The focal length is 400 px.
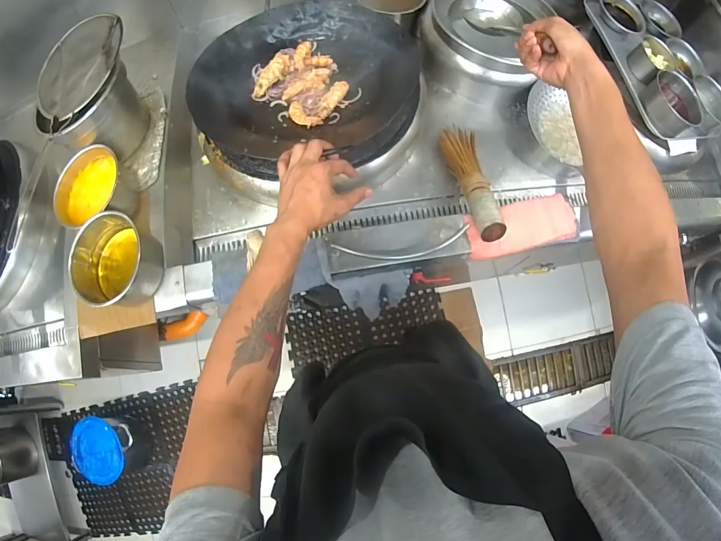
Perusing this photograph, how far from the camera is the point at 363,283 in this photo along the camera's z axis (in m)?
0.756

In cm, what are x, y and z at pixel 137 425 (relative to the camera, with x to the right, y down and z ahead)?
(-93.3, 62.1, 138.9)

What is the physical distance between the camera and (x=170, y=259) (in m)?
0.764

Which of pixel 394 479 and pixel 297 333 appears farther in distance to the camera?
pixel 297 333

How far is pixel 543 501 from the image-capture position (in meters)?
0.206

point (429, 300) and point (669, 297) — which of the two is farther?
point (429, 300)

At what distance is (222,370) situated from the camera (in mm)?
384

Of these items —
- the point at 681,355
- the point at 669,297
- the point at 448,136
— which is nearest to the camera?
the point at 681,355

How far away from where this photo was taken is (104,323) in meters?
0.703

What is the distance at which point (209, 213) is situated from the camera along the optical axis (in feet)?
2.692

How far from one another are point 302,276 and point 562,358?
1.226m

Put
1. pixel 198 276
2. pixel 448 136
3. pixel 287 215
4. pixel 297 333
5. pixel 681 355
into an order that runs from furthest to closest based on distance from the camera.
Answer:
pixel 297 333 > pixel 448 136 > pixel 198 276 > pixel 287 215 > pixel 681 355

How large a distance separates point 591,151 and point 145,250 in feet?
2.504

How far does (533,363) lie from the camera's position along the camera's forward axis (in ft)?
4.796

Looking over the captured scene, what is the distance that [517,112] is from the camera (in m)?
0.884

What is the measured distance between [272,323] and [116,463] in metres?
1.199

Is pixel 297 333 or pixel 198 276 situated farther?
pixel 297 333

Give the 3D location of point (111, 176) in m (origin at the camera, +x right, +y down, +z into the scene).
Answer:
(-0.499, -0.195, 0.678)

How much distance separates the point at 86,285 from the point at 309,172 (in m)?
0.514

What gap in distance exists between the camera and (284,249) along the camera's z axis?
0.467 meters

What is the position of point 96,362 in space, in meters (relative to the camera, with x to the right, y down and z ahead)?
(-0.603, 0.195, 0.750)

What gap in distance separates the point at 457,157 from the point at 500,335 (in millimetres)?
914

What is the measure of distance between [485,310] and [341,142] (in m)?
0.965
